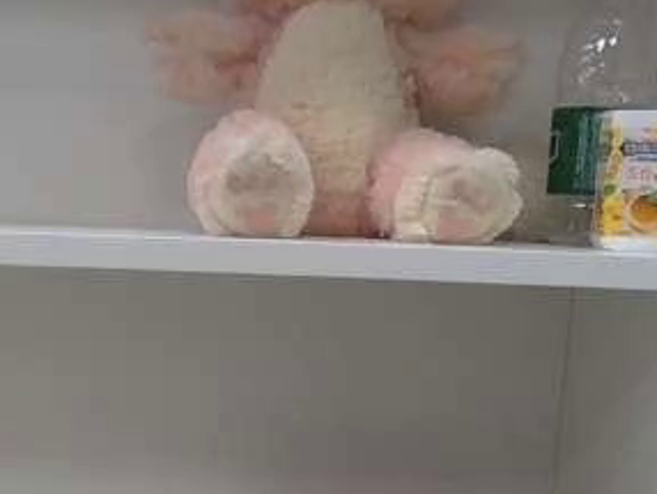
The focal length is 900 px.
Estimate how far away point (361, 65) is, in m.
0.572
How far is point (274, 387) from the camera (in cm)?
73.4
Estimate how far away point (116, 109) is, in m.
0.700
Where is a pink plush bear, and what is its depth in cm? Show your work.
Location: (338, 49)
Opposite edges: (157, 46), (511, 40)
Apparent size = √((511 - 157)² + (46 - 40)²) = 354 px
True size ≈ 23.1 cm
Depth = focal length · true size / apparent size = 900 · 23.1 / 354 = 58.7 cm
